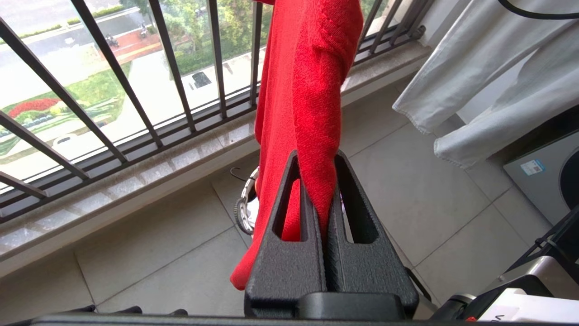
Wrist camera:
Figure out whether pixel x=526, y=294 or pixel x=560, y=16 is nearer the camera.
pixel x=526, y=294
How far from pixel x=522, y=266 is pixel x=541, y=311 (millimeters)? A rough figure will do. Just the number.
135
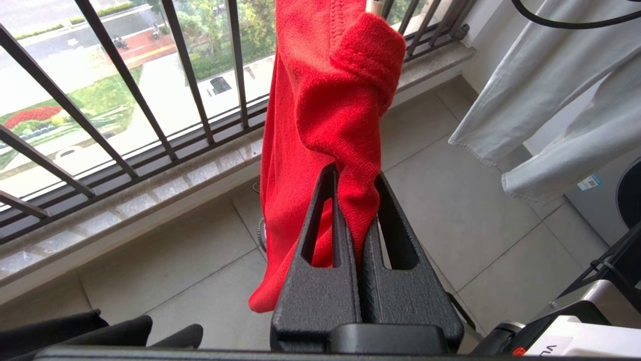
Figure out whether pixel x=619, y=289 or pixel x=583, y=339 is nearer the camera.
pixel x=583, y=339
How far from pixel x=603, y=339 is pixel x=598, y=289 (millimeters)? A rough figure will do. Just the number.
112
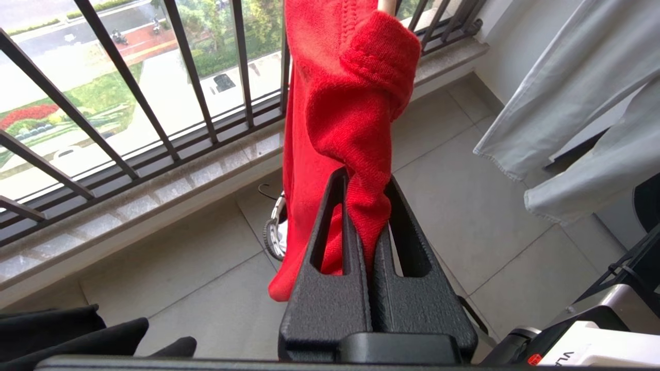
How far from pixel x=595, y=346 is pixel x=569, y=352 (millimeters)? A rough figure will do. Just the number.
33
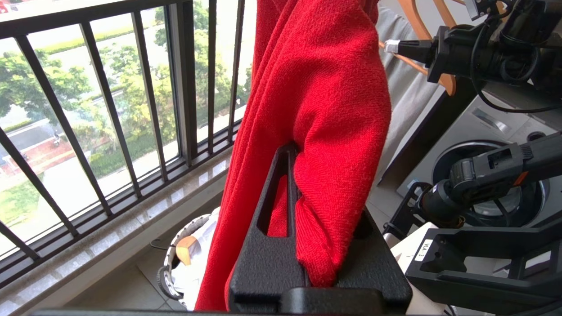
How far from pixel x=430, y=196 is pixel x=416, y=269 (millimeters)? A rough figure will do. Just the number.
409
